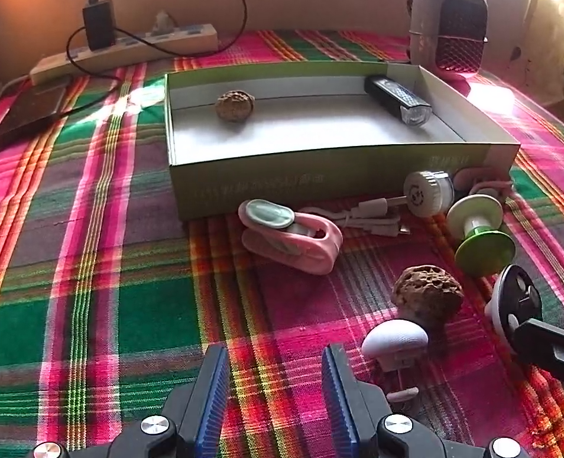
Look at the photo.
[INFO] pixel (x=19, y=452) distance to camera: 10 cm
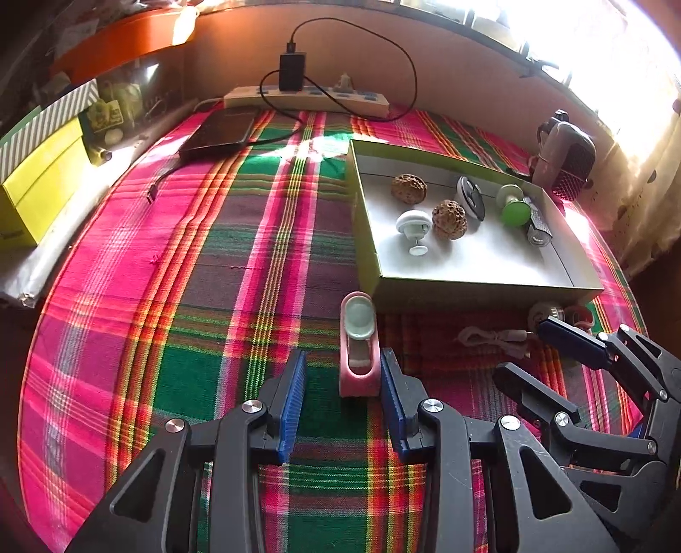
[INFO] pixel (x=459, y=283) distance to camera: 13 cm
